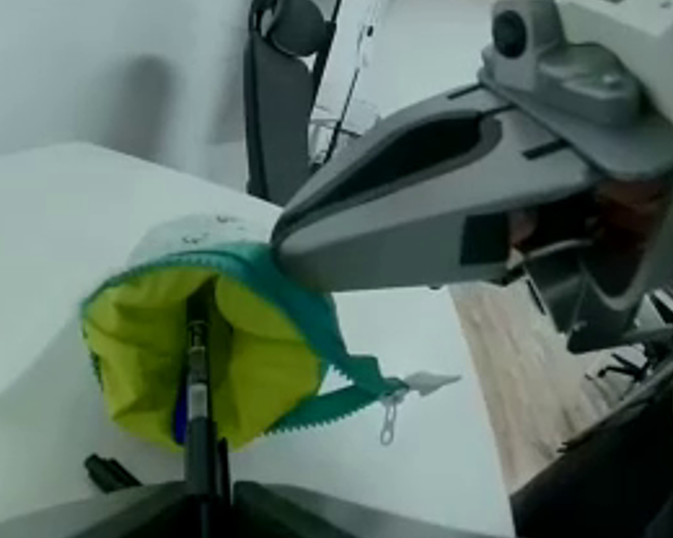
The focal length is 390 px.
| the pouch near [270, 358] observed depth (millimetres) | 146 |
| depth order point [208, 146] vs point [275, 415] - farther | point [208, 146] |
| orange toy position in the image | orange toy not visible |
